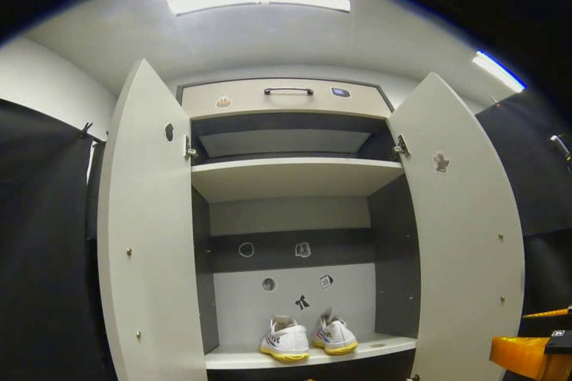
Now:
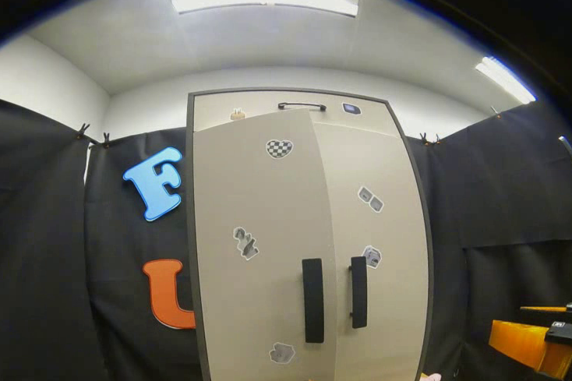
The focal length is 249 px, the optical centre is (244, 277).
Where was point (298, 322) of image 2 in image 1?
moved
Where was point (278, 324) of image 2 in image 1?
moved
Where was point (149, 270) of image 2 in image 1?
hidden
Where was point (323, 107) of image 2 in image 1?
[310, 92]
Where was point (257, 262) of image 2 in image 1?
moved
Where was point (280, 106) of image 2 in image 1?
[267, 92]
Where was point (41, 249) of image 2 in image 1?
[41, 242]
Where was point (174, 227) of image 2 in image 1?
hidden
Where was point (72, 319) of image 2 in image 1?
[70, 311]
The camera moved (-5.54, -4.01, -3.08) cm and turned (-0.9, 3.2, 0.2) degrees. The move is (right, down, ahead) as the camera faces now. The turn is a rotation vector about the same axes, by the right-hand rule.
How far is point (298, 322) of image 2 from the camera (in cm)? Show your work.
In image 1: it moved, so can't triangulate
Depth by eye ≈ 37.6 cm
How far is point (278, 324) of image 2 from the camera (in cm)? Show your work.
In image 1: it moved, so can't triangulate
Depth by eye ≈ 38.8 cm
